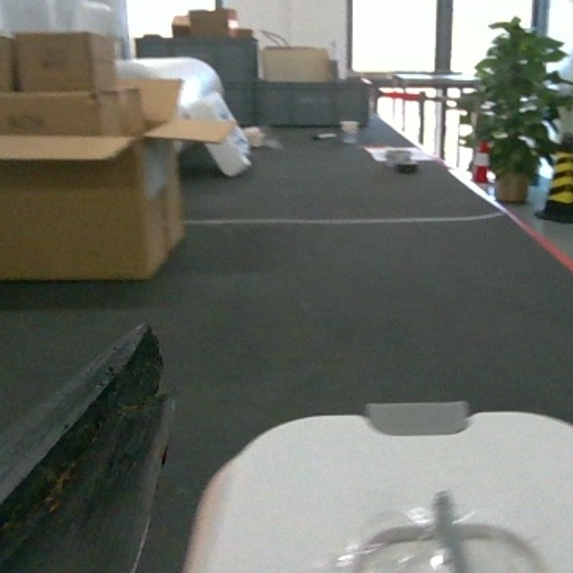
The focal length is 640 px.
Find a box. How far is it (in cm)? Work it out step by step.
Position in the image: (54, 60)
Opposite edges: (66, 33), (66, 90)
Size in the image = 90 - 33 = 57 px
Actual size: about 9.4 cm
Distance = focal length * actual size / size in the image = 640 * 9.4 / 57 = 105.5 cm
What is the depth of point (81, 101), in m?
1.028
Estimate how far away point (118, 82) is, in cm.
124.7
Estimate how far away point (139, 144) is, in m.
1.036
